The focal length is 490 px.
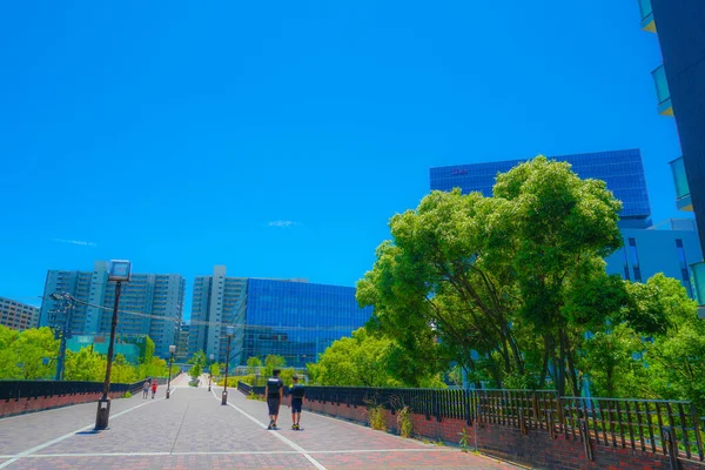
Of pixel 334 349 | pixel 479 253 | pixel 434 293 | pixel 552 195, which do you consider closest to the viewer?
pixel 552 195

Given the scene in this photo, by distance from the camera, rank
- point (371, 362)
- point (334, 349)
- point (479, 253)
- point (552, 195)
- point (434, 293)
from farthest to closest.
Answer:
point (334, 349) > point (371, 362) > point (434, 293) > point (479, 253) > point (552, 195)

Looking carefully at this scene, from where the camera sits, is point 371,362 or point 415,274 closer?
point 415,274

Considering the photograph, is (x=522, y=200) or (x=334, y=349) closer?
(x=522, y=200)

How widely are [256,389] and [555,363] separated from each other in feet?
120

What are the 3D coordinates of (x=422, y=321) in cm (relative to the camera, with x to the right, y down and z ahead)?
(245, 303, 1733)

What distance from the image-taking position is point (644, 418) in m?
7.57

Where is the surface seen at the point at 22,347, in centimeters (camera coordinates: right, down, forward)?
(-3637, 1238, 5453)

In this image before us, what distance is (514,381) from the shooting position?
1418cm

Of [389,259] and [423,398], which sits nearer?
[423,398]

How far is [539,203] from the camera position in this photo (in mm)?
11867

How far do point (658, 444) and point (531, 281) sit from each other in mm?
5748

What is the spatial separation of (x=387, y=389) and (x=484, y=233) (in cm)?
742

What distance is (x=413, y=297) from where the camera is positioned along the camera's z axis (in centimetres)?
1616

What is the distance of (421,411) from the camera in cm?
1476

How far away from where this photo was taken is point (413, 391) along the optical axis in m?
15.6

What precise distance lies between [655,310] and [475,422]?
486 centimetres

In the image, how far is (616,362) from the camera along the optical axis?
55.9 ft

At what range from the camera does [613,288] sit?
1072cm

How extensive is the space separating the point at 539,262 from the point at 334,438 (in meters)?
7.39

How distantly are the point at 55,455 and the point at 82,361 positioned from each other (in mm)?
57904

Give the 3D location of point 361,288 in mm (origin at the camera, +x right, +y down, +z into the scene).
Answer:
(382, 2319, 21438)

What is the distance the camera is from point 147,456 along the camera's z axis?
9828 millimetres
